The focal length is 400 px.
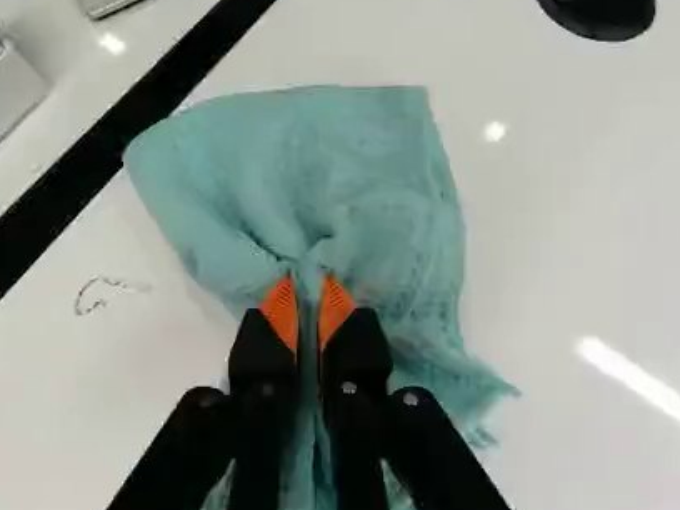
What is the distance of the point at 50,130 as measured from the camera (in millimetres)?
280

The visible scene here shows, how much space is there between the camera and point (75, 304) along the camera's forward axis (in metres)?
0.202

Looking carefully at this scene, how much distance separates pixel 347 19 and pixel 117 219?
203mm

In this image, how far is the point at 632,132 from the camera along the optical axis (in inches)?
10.32

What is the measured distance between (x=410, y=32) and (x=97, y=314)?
0.265 meters

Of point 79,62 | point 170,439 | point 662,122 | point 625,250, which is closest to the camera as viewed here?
point 170,439

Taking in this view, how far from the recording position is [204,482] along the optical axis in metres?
0.122

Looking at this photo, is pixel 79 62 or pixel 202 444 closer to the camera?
pixel 202 444

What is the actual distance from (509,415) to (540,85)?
0.673 ft

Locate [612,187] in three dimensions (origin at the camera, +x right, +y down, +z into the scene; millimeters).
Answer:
(162, -41, 250)

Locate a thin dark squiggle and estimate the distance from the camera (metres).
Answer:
(110,292), 0.205 metres

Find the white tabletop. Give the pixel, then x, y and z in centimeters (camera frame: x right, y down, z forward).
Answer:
(590, 184), at (14.9, -4.3, 25.0)

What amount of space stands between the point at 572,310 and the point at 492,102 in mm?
135

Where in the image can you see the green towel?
(340, 172)

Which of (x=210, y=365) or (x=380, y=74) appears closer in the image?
(x=210, y=365)

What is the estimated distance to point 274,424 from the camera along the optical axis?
117mm

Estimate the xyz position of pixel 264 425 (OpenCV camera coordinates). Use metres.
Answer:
(-0.022, 0.049, 0.116)

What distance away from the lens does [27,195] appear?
266 millimetres

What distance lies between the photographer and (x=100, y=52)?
0.302 m

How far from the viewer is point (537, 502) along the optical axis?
0.200 meters
